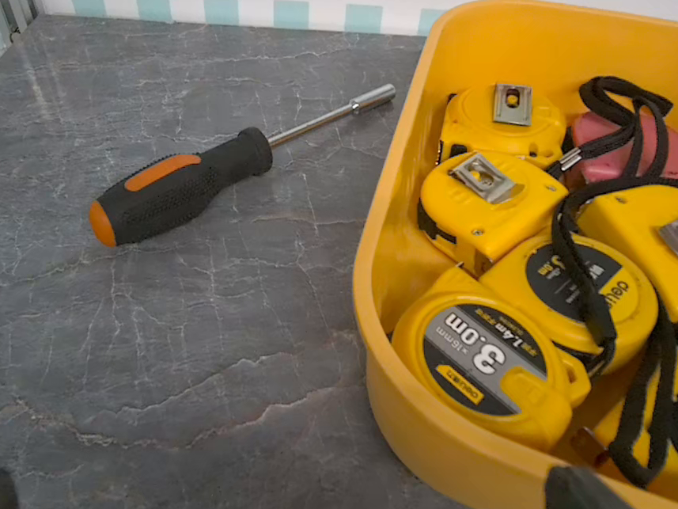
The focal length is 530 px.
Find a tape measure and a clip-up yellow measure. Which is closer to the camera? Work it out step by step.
Tape measure: pixel (486, 360), depth ~ 17.6 cm
Clip-up yellow measure: pixel (491, 199), depth ~ 23.7 cm
Depths: 17.6 < 23.7
Closer to the camera: tape measure
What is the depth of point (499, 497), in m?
0.15
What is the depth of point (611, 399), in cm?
19.4
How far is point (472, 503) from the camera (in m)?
0.17
